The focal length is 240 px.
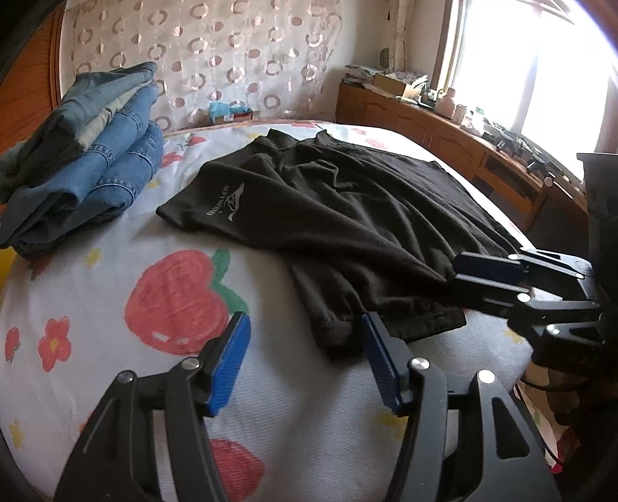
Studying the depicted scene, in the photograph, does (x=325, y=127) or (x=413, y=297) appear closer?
(x=413, y=297)

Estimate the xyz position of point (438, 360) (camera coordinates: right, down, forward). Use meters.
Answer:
(0.079, 0.062, 0.117)

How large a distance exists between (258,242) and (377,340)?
0.106m

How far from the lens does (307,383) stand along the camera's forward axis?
105 mm

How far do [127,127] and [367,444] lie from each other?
1.033 ft

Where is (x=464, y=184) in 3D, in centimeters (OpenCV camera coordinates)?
(25.8, -12.0, 31.2)

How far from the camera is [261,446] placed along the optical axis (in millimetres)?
80

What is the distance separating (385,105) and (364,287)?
179.7 cm

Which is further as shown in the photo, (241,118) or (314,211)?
(241,118)

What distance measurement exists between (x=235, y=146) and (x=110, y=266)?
227 millimetres

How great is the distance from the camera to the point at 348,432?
0.088 m

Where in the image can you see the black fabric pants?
(348, 216)

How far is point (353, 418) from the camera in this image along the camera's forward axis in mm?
93

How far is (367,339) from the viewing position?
0.331 ft

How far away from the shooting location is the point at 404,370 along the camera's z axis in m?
0.070

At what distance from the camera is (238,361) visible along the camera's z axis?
0.303 ft

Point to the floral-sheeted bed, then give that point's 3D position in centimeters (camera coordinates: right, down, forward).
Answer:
[155,294], at (-9.6, 2.4, 12.7)

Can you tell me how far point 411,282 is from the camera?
13.9 cm

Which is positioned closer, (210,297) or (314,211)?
(210,297)
